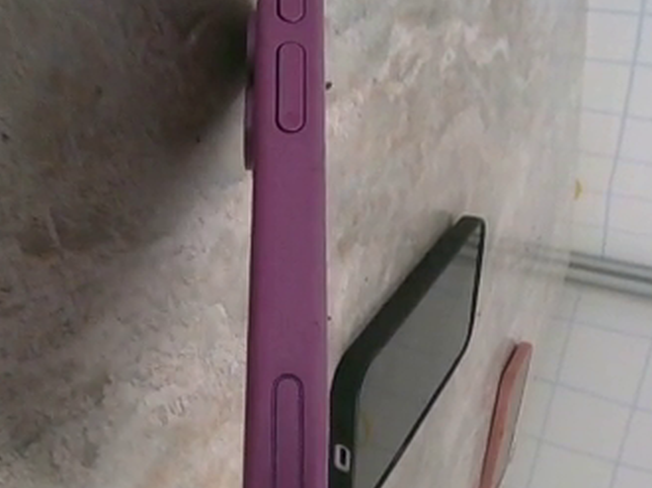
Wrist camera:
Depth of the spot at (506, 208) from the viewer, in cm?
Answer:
The camera is 49.1 centimetres from the spot at (506, 208).
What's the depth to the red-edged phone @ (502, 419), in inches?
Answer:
I'd say 25.4 inches.
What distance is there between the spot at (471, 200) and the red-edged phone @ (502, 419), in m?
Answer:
0.315 metres or so.
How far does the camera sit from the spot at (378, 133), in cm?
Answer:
The depth is 24.6 centimetres.
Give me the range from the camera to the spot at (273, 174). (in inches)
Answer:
That's 3.4 inches.
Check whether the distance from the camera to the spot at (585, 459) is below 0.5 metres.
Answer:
No
